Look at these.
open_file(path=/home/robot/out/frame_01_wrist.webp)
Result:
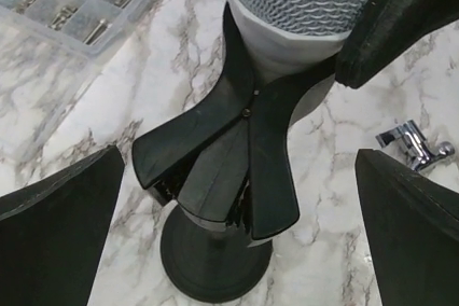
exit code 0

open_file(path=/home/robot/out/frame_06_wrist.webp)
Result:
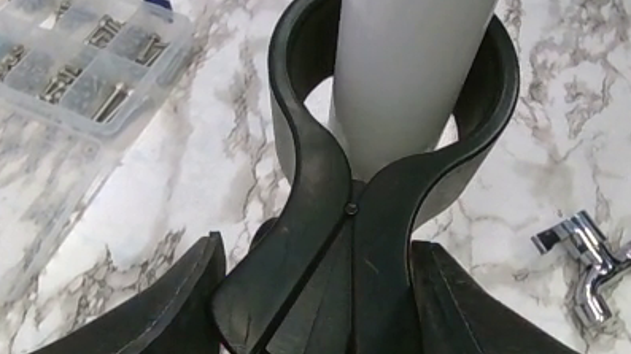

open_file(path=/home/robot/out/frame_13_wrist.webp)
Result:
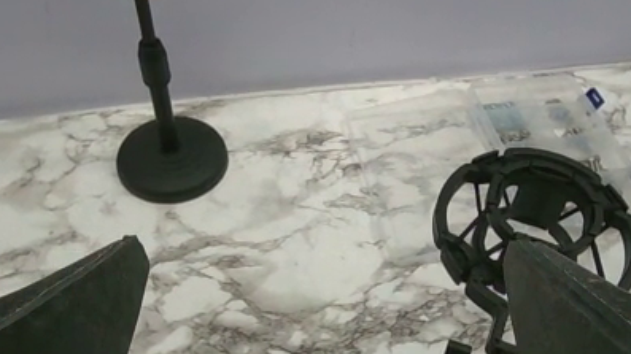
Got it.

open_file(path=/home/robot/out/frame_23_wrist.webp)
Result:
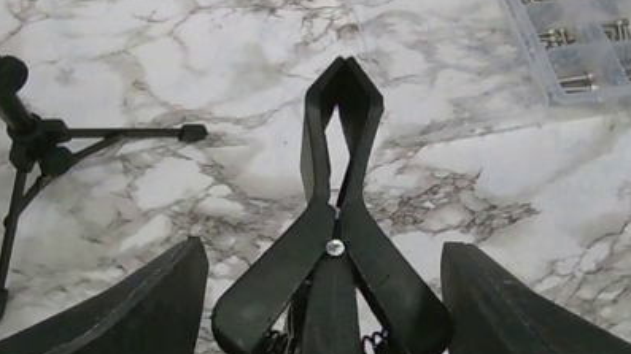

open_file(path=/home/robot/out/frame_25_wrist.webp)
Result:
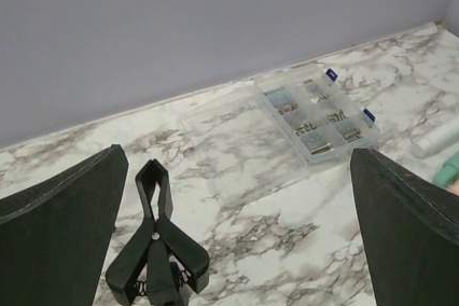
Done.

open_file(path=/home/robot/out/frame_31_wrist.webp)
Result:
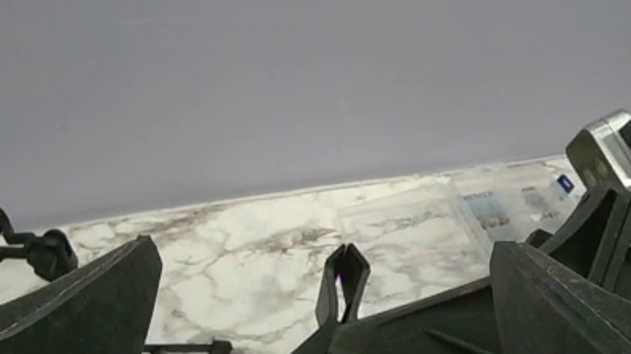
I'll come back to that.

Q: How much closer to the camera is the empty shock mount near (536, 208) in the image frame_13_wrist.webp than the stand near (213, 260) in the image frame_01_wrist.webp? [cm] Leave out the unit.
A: 10.1
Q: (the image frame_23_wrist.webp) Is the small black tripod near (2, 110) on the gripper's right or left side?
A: left
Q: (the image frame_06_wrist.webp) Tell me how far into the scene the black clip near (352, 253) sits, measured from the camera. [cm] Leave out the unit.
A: 12.6
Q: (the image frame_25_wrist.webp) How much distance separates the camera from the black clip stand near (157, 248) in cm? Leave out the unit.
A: 21.9
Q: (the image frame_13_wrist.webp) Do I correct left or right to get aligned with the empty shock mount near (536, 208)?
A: right
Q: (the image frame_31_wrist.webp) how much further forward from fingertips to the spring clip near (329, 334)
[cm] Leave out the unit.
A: 3.2
